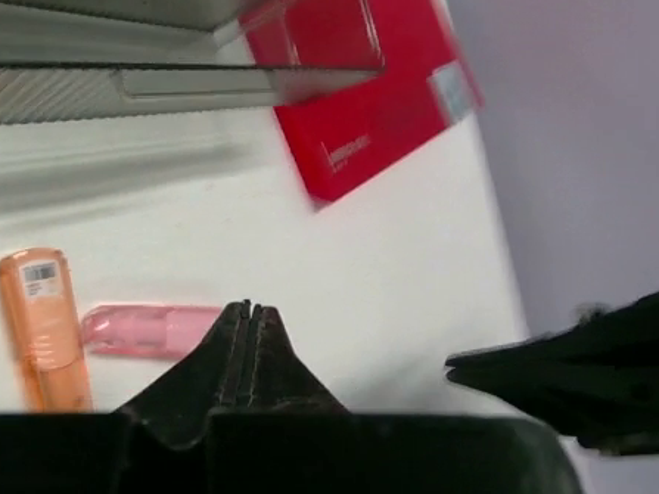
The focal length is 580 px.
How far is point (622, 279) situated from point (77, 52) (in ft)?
1.895

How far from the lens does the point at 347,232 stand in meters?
0.415

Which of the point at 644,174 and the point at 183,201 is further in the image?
the point at 644,174

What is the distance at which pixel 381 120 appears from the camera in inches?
17.95

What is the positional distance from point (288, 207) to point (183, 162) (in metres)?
0.084

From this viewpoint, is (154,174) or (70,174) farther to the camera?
(154,174)

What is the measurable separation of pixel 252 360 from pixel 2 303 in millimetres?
163

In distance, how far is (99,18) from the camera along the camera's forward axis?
0.903ft

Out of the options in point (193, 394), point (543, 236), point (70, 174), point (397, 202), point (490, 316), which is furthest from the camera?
point (543, 236)

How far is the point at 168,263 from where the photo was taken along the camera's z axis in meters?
0.286

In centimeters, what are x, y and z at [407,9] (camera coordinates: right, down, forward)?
(7.0, -21.7, 53.8)

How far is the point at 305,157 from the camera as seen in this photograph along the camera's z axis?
1.239 ft

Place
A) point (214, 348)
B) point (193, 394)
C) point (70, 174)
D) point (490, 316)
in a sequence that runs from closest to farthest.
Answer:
1. point (193, 394)
2. point (214, 348)
3. point (70, 174)
4. point (490, 316)

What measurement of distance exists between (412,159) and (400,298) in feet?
0.419

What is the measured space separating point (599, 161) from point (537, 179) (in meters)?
0.063

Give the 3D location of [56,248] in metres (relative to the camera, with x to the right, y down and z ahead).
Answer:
(-0.117, 0.001, 0.239)

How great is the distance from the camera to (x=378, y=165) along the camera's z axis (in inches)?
17.34

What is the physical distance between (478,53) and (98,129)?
510 millimetres

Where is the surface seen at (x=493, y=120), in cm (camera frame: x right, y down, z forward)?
(18.2, -14.2, 66.9)

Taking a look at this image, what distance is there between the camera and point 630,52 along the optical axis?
1.932 feet

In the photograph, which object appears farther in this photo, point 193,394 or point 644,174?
point 644,174

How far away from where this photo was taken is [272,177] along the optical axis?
0.360 meters

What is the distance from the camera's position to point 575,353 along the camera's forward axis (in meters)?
0.273
